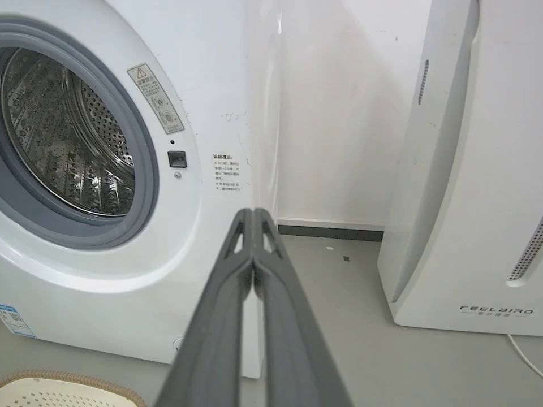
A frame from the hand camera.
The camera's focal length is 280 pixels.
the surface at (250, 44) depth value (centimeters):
26.5
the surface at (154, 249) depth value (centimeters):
43.0
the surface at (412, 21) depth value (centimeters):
67.4
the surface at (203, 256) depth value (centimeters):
39.7
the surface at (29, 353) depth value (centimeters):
59.9
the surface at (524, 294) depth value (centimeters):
58.1
